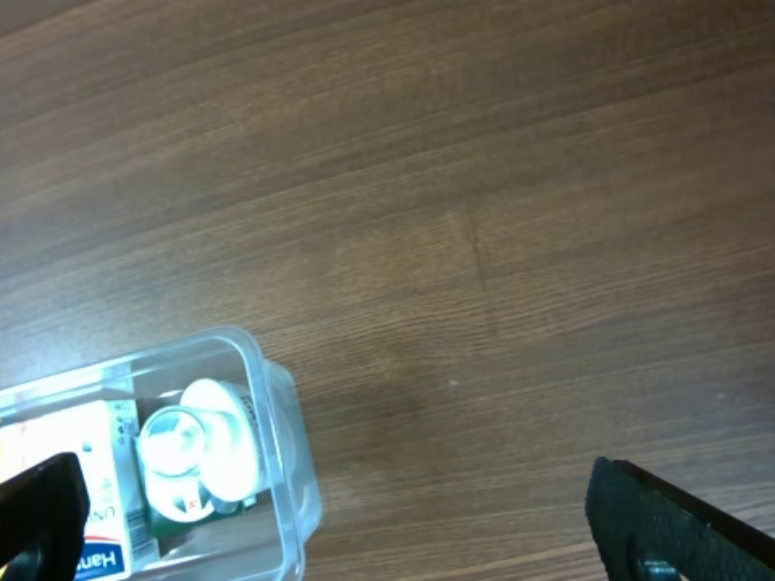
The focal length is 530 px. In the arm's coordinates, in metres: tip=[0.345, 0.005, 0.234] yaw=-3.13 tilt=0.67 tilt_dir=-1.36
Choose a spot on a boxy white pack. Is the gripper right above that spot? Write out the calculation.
Boxy white pack: at (91, 430)
Spot straight below the gripper: (412, 431)
Error right in the picture ≈ -0.197 m
Error up in the picture ≈ -0.002 m
Picture right, in the arm's axes = (cos(yaw), sin(yaw)) = (cos(-3.13), sin(-3.13)) = (-1.000, -0.012)
Picture up, in the arm's axes = (-sin(yaw), cos(yaw)) = (0.012, -1.000)
Move = error right · picture right + error up · picture up = -0.197 · (-1.000, -0.012) + (-0.002) · (0.012, -1.000) = (0.197, 0.004) m
Goal = tip + move = (0.345, 0.005) + (0.197, 0.004) = (0.542, 0.009) m
Distance to move = √(0.197² + 0.004²) = 0.197 m
Lined up (within 0.02 m)? 0.197 ≥ 0.02, so no
